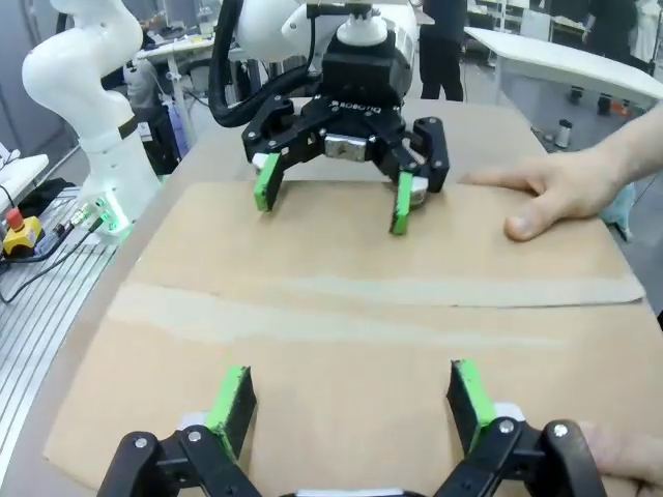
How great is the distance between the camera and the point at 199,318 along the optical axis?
7.57 inches

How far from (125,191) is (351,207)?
572mm

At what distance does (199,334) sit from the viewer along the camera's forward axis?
184 millimetres

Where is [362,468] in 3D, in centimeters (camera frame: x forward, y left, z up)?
(12.6, -1.4, -7.8)

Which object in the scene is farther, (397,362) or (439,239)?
(439,239)

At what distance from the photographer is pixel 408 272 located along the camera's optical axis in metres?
0.204

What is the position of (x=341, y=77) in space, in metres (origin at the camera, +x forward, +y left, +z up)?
(0.264, -0.012, 0.139)

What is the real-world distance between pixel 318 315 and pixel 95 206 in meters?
0.716

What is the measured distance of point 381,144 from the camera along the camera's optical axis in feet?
0.825

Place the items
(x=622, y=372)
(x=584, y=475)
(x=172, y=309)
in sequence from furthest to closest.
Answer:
(x=172, y=309)
(x=622, y=372)
(x=584, y=475)

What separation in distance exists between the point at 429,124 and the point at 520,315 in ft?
0.521

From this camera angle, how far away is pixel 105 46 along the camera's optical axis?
49.6 cm

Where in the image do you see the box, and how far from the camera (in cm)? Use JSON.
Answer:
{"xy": [342, 290], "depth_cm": 19.8}

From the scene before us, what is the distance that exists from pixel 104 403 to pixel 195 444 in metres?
0.098

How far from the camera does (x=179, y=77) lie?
2.294 meters

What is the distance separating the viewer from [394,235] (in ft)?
0.827

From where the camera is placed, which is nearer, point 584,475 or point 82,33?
point 584,475

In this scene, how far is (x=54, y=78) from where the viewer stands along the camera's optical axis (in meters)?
0.429
